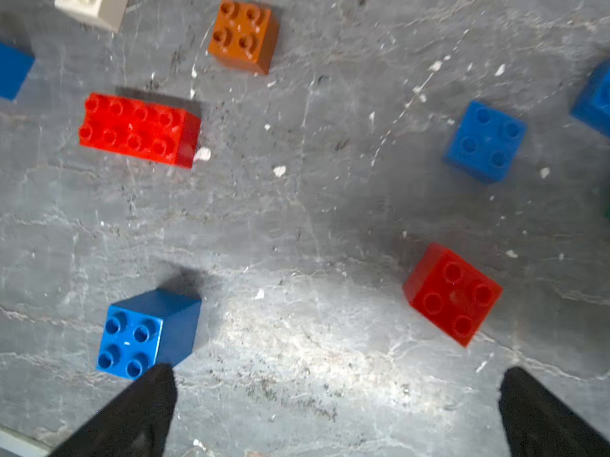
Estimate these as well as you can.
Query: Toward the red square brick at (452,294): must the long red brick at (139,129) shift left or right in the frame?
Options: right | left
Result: right
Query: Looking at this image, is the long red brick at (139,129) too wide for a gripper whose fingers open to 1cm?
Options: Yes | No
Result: Yes
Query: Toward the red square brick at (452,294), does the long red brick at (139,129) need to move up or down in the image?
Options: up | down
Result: down
